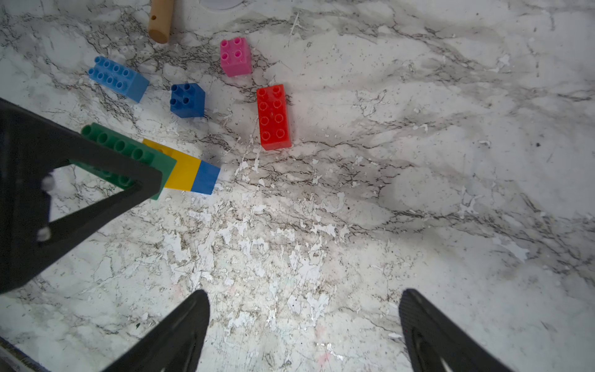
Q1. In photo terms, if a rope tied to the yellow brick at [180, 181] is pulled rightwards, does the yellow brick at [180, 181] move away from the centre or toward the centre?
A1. toward the centre

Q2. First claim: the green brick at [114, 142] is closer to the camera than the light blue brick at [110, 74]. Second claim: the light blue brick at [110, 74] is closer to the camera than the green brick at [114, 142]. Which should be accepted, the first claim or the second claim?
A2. the first claim

